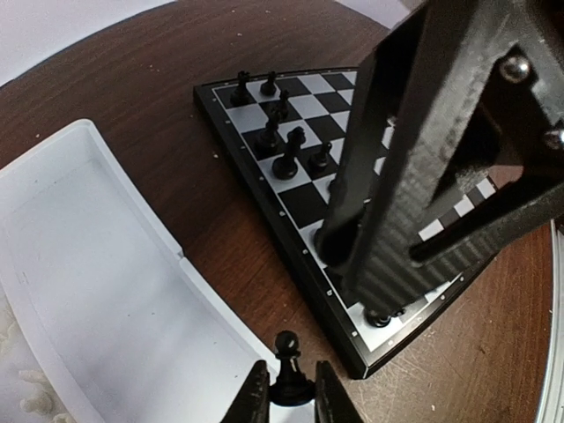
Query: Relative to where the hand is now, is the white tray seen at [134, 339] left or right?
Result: Left.
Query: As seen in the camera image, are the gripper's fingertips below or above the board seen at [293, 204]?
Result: Below.
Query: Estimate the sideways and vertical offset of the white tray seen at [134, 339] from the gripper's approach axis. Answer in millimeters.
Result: Left 96mm, down 43mm.
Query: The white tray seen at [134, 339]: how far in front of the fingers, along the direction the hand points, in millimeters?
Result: 46mm.
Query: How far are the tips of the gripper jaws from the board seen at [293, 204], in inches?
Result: 5in.
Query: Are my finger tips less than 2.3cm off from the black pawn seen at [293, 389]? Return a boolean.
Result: True
